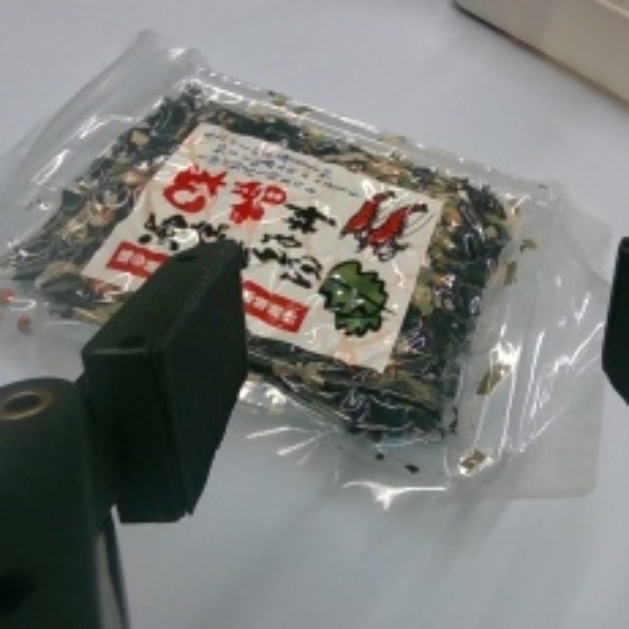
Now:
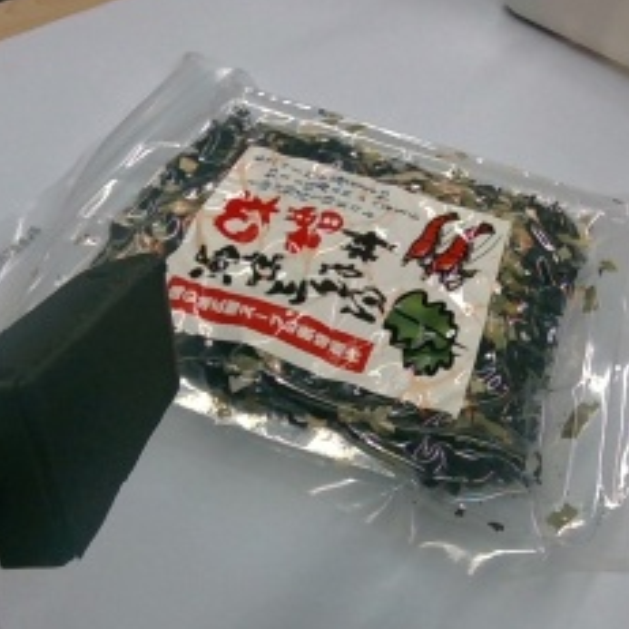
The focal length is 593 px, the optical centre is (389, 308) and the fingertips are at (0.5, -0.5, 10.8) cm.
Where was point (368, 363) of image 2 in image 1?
[303, 324]
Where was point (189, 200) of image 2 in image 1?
[140, 171]
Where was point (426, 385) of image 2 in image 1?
[355, 344]
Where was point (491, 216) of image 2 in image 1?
[425, 196]
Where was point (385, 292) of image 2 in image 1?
[322, 261]
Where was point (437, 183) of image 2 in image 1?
[376, 164]
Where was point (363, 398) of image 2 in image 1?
[297, 355]
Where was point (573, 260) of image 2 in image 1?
[498, 238]
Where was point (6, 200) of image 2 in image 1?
out of view
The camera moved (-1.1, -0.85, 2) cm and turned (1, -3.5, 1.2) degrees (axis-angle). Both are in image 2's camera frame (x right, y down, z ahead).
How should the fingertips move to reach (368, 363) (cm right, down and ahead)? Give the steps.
Match in image 1: (303, 324)
Lens distortion: small
Without the rotation = (303, 324) rotated by (-1, 3.5, -1.2) degrees = (340, 336)
Disparity in x = 340 - 368 = -28 px
Pixels from centre = 340 - 389 = -49 px
Depth = (focal length * move right - pixels from centre * move ahead) / disparity = (593 * (-1.1) - (-49) * 2) / (-28) = (-652.3 - (-98)) / (-28) = -554.3 / (-28) = 19.8 cm
Right of the camera = (x - centre x) * depth / focal length = (368 - 389) * 19.8 / 593 = -0.7 cm
Down from the camera = (y - centre y) * depth / focal length = (363 - 308) * 19.8 / 593 = 1.8 cm
Offset = (right, down, depth) - fingertips = (-0.7, 1.8, 19.8) - (0.5, -0.5, 10.8) = (-1.2, 2.3, 9.0) cm
Would closing now pinch that exact spot? no
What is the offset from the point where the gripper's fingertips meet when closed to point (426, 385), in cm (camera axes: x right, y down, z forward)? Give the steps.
Match in image 1: (355, 344)
Lens distortion: small
Without the rotation = (355, 344) rotated by (-1, 3.5, -1.2) degrees = (392, 355)
Disparity in x = 392 - 426 = -34 px
Pixels from centre = 392 - 389 = 3 px
Depth = (focal length * move right - pixels from centre * move ahead) / disparity = (593 * (-1.1) - 3 * 2) / (-34) = (-652.3 - 6) / (-34) = -658.3 / (-34) = 19.4 cm
Right of the camera = (x - centre x) * depth / focal length = (426 - 389) * 19.4 / 593 = 1.2 cm
Down from the camera = (y - centre y) * depth / focal length = (385 - 308) * 19.4 / 593 = 2.5 cm
Offset = (right, down, depth) - fingertips = (1.2, 2.5, 19.4) - (0.5, -0.5, 10.8) = (0.7, 3.0, 8.6) cm
Would closing now pinch that exact spot? no
